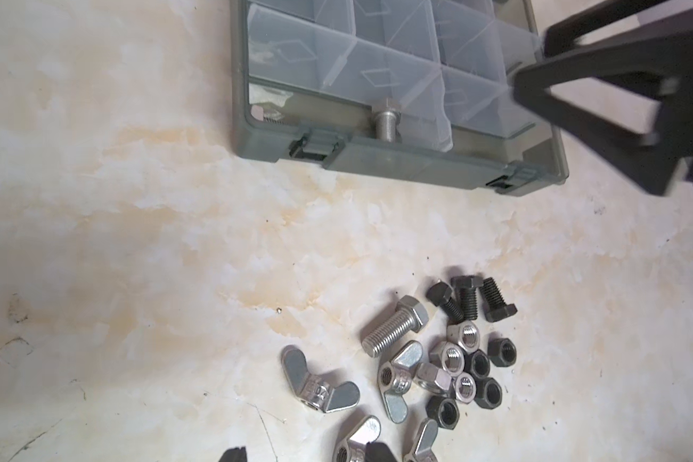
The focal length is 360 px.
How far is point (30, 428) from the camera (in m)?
0.18
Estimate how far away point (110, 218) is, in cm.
21.1
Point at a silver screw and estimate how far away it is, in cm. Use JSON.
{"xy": [392, 327], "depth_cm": 25.7}
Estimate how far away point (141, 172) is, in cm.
22.4
